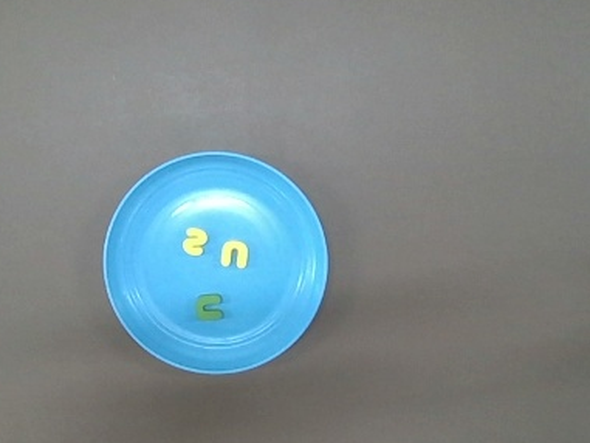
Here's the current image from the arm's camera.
I need the actual distance from the spot at pixel (195, 299) to the spot at pixel (92, 346), not the on-screen one. Report lengths in metres. Leave out the unit. 0.109
Say how far the spot at pixel (245, 293) is from the spot at pixel (414, 234). Report lengths in metres. Leave out the unit. 0.163
For this image, determine the depth of the spot at pixel (514, 405). Report lengths in metres. Leave out the unit. 0.583
Estimate the real-world distance between the spot at pixel (514, 405) and the spot at pixel (2, 143). Report lengths in metres. Leave out the unit. 0.536
i need the depth for the spot at pixel (245, 293)
Report lengths in metres. Leave out the unit. 0.543
depth of the spot at pixel (414, 234)
Report lengths in metres. Leave out the unit. 0.564
So how far away from us is the spot at pixel (92, 346) in this picture, in metres? Leave out the unit. 0.540
camera to the spot at pixel (319, 84) distance pls
Report lengths in metres. Leave out the unit. 0.549
